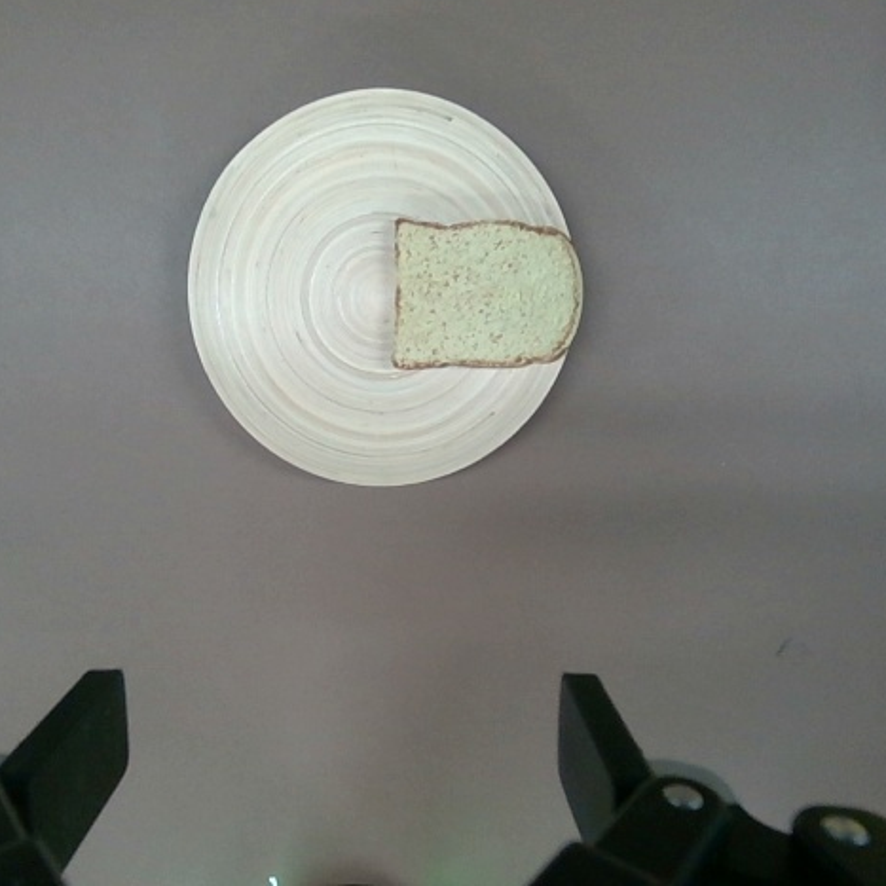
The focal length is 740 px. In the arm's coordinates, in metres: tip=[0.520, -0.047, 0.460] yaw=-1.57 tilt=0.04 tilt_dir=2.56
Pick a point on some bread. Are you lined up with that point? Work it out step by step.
Bread: pixel (486, 289)
Where the gripper would land: (389, 448)
Offset right in the picture ≈ 0.077 m
Offset up in the picture ≈ 0.124 m
Picture right, in the arm's axes = (cos(yaw), sin(yaw)) = (cos(-1.57), sin(-1.57)) = (0.001, -1.000)
Picture up, in the arm's axes = (-sin(yaw), cos(yaw)) = (1.000, 0.001)
Move = offset right · picture right + offset up · picture up = 0.077 · (0.001, -1.000) + 0.124 · (1.000, 0.001) = (0.124, -0.077) m
Goal = tip + move = (0.520, -0.047) + (0.124, -0.077) = (0.644, -0.124) m
Length of the move = √(0.124² + (-0.077)²) = 0.146 m
Lined up (within 0.02 m)? 0.146 ≥ 0.02, so no
